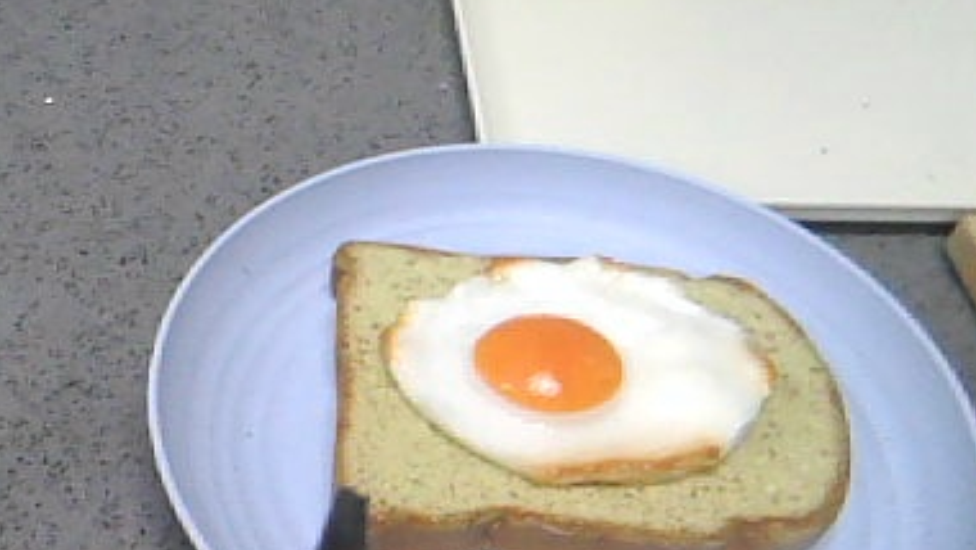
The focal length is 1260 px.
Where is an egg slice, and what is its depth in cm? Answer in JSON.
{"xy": [581, 371], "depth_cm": 34.4}
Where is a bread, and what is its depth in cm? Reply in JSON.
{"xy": [445, 505], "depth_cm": 32.6}
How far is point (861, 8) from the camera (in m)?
0.554
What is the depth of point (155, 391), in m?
0.339
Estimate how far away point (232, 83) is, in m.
0.500
